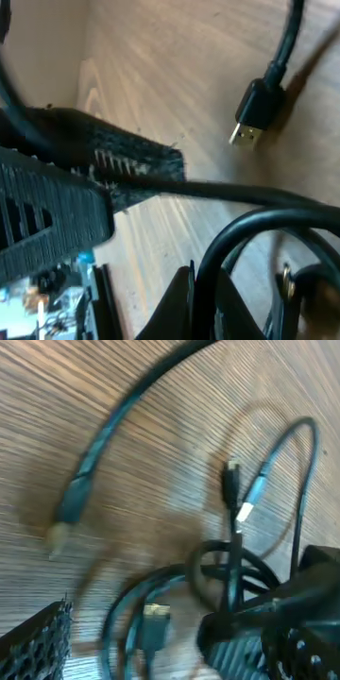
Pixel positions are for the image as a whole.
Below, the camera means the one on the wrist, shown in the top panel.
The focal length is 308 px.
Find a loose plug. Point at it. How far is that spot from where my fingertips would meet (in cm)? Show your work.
Where the fingertips would meet: pixel (203, 281), depth: about 9.5 cm
Loose plug: pixel (253, 112), depth: about 13.0 cm
Forward = object depth - fingertip depth = 13.0 - 9.5 = 3.5 cm
Right of the fingertips: about 2.1 cm
Down from the fingertips: about -5.9 cm
Straight-line distance = sqrt(forward^2 + right^2 + down^2) = sqrt(3.5^2 + 2.1^2 + (-5.9)^2) = 7.2 cm
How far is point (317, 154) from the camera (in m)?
0.115
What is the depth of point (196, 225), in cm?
19.5
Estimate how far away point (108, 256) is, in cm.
39.3
